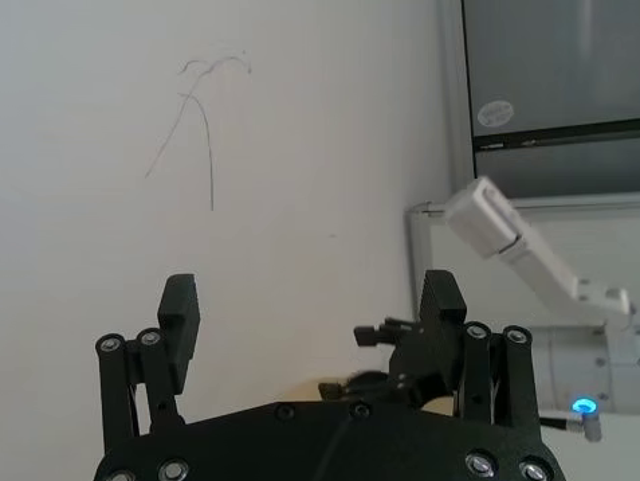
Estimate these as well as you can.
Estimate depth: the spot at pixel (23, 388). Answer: 13.5in
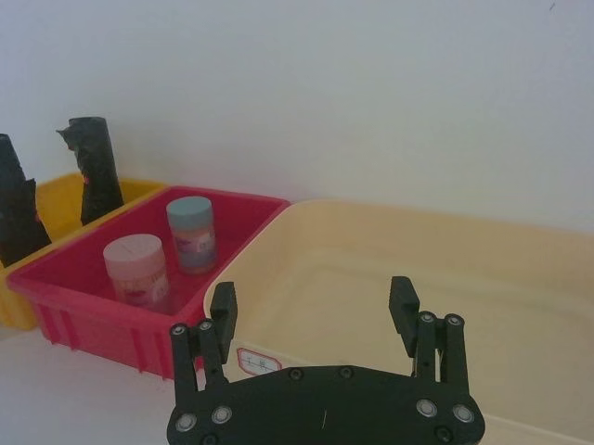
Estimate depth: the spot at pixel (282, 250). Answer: 15.9in
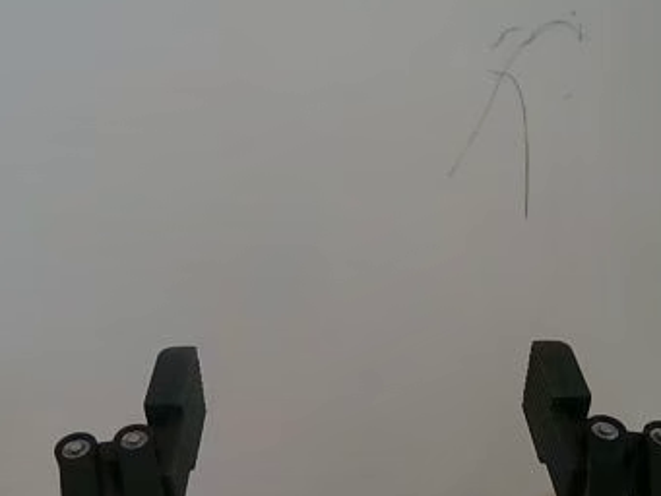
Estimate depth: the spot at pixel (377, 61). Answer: 18.9in
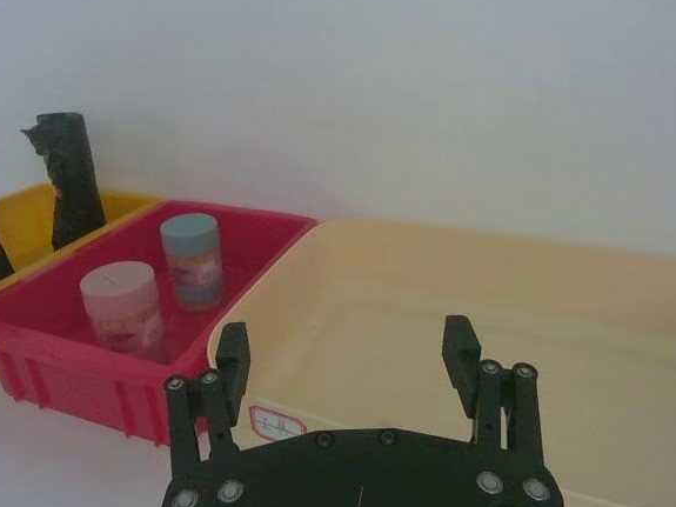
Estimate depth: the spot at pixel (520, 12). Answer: 12.6in
